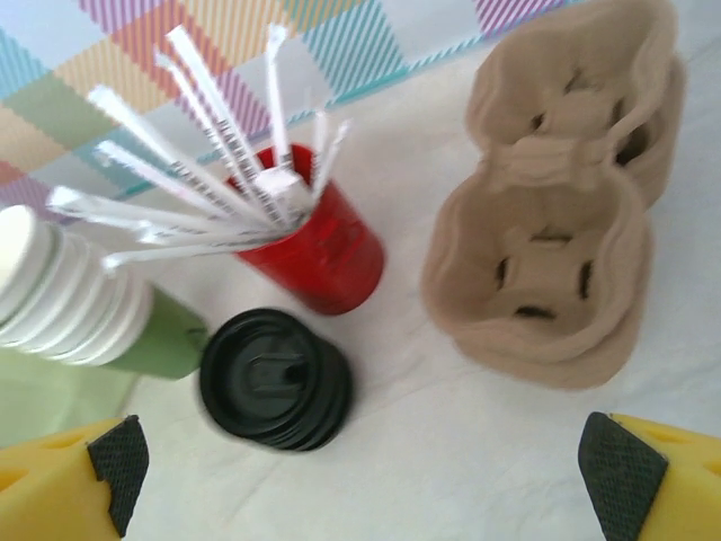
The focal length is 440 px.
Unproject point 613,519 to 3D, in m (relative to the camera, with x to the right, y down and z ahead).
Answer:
(0.049, 0.046, 0.083)

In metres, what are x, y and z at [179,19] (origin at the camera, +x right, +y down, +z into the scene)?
(-0.177, -0.254, 0.441)

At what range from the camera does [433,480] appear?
29.2 centimetres

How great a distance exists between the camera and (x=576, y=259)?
249mm

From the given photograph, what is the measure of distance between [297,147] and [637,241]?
8.74 inches

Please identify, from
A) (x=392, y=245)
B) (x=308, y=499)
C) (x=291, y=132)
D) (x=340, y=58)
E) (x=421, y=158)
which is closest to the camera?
(x=308, y=499)

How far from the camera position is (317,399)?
290 millimetres

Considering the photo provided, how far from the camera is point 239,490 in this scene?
34.8 cm

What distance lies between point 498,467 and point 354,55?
16.90 inches

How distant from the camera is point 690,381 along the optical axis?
0.844 feet

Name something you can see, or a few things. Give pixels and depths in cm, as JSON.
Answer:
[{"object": "cardboard cup carrier", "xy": [552, 259], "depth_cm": 25.9}]

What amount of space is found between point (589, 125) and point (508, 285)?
11.4cm

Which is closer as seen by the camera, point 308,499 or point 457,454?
point 457,454

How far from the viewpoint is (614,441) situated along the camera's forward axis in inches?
3.20

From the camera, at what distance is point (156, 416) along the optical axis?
418 mm

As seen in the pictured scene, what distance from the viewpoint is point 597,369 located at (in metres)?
0.22

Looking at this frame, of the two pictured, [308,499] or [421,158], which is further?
[421,158]
